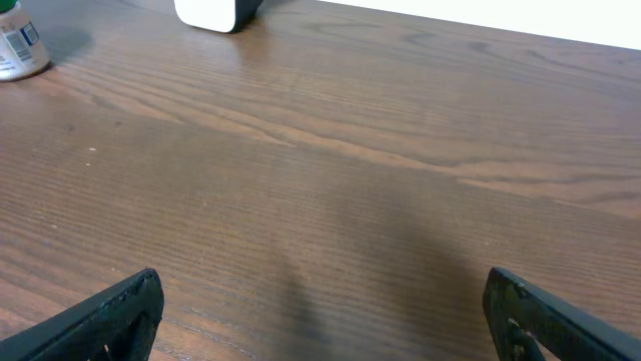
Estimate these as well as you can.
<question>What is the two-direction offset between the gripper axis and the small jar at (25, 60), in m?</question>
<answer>Left: 0.303 m, up: 0.044 m.</answer>
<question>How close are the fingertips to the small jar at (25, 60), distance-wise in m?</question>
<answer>~0.413 m.</answer>
